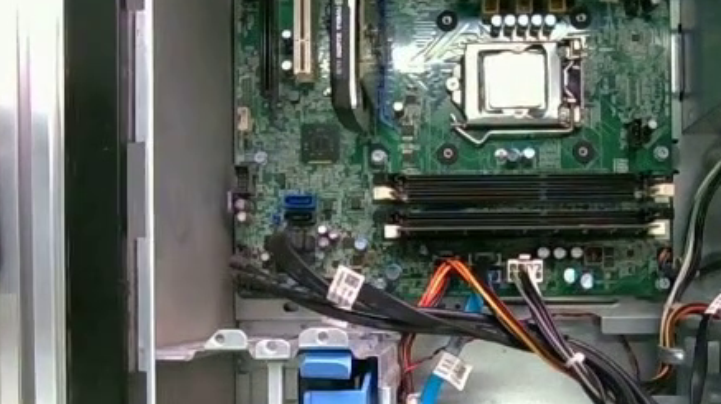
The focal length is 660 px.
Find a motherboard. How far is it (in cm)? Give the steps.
Position in the image: (454, 83)
Edge pixels: (236, 98), (670, 98)
Size in pixels = 670 − 236 = 434 px
True size ≈ 24.2 cm
Depth = focal length × true size ÷ size in pixels = 660 × 24.2 ÷ 434 = 36.8 cm
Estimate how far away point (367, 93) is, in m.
0.32
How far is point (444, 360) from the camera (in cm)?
32.4
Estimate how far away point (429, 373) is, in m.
0.34
